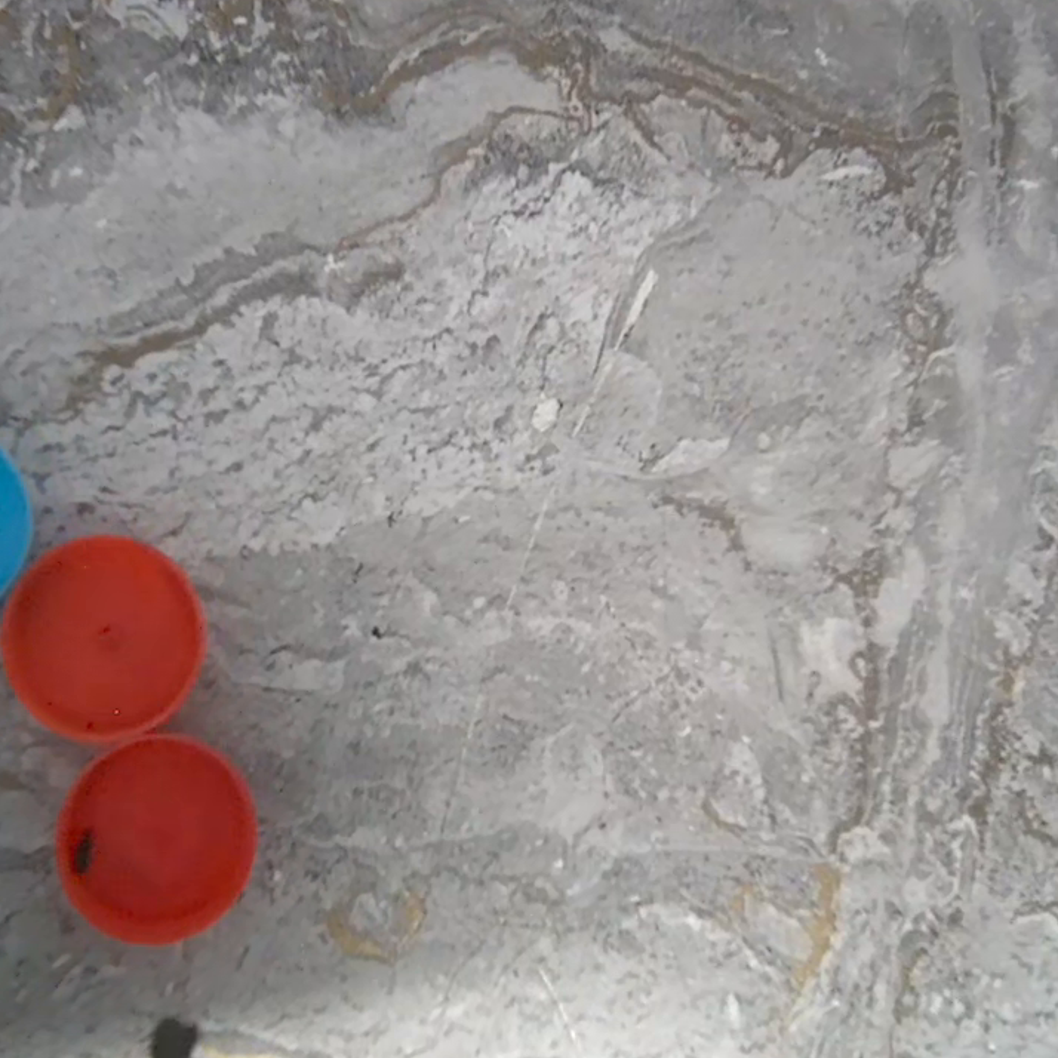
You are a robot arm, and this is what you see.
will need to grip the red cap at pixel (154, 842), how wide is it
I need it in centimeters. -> 3 cm
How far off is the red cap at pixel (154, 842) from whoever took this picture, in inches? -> 5 in
